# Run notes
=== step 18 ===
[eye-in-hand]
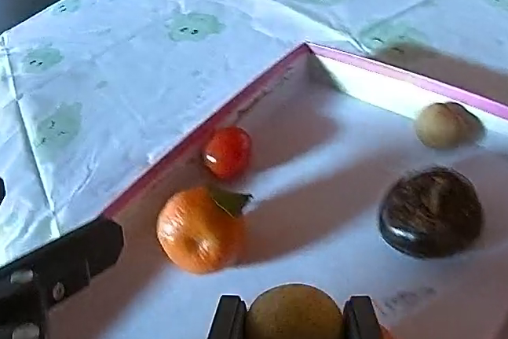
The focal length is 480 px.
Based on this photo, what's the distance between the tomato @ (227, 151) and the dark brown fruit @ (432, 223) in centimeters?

Approx. 11.7 centimetres.

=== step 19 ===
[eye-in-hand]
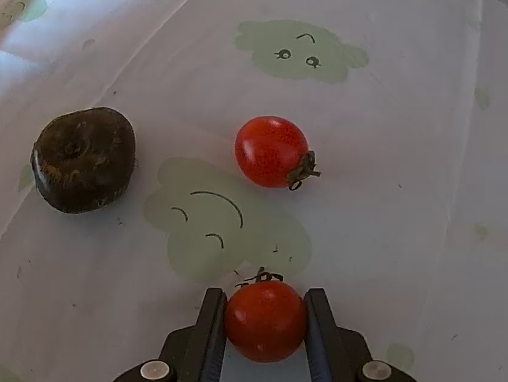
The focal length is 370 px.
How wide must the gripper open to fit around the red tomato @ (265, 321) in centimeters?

Approx. 2.6 centimetres.

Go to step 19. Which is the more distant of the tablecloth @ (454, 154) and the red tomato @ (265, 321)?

The tablecloth.

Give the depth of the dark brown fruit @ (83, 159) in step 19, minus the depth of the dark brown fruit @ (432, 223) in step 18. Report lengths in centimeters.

-8.3 centimetres.

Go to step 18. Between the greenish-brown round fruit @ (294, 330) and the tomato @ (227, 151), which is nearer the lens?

The greenish-brown round fruit.

